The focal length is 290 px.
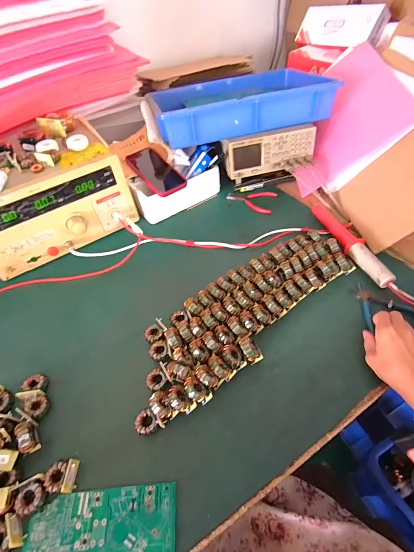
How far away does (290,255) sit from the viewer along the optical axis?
0.569m

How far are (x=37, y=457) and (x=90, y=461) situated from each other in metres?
0.073

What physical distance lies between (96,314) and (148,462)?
272 millimetres

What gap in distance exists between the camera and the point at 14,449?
37.3 cm

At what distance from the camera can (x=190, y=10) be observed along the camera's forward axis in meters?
1.113

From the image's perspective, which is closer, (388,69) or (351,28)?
(388,69)

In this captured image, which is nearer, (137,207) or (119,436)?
(119,436)

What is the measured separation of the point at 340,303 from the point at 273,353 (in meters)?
0.166

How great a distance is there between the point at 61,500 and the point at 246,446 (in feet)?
0.794

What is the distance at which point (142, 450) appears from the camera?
0.382m

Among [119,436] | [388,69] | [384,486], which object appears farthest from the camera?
[388,69]

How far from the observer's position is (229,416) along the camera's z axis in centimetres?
39.6

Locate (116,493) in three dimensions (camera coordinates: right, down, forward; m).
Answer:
(-0.112, 0.274, 0.348)

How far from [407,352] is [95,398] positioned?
46.2 centimetres

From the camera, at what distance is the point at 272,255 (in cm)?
56.1

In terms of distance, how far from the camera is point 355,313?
0.491m

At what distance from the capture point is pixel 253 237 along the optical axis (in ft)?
2.053

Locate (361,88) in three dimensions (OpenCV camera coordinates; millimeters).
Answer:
(373, -447, 700)

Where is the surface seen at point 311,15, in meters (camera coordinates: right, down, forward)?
(0.340, -0.832, 0.957)

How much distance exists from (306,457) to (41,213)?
615 millimetres

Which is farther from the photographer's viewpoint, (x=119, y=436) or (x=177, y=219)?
(x=177, y=219)

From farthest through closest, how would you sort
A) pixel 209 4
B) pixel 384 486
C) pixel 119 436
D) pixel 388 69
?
pixel 209 4
pixel 388 69
pixel 384 486
pixel 119 436

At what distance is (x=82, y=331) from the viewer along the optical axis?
1.695 ft
